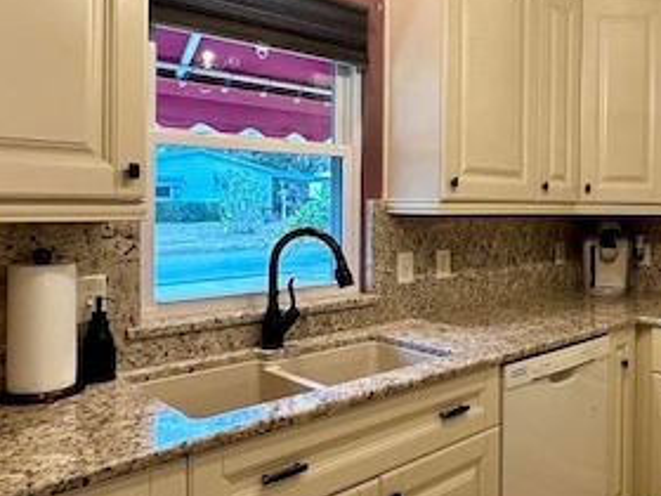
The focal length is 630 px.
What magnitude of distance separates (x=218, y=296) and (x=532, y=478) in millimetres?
1155

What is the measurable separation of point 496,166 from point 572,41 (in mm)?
736

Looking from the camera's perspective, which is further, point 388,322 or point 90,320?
point 388,322

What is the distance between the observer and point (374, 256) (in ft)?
7.83

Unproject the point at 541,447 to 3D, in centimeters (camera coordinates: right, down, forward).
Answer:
(70, 66, 200)

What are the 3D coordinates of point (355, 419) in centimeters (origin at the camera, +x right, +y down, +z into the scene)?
(8, 41, 157)

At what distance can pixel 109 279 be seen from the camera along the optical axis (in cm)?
188

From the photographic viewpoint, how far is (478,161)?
2216 mm

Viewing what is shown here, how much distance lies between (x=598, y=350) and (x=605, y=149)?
92 centimetres

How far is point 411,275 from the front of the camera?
8.13ft

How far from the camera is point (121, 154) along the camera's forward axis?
5.09 ft

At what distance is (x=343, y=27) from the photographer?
7.33 ft

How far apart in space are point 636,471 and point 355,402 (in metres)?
1.56

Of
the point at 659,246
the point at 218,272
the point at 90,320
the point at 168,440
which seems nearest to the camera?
the point at 168,440

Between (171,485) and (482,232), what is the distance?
1718mm

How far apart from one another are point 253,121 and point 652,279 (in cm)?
203

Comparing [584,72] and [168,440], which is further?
[584,72]

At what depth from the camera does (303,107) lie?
229cm

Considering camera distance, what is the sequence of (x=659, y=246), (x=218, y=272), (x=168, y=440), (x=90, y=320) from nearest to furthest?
(x=168, y=440), (x=90, y=320), (x=218, y=272), (x=659, y=246)

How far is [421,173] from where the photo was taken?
7.26 ft

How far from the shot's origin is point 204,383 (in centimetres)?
194

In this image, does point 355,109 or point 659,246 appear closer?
point 355,109

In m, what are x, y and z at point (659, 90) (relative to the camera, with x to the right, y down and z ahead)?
(1.44, -0.69, 2.46)
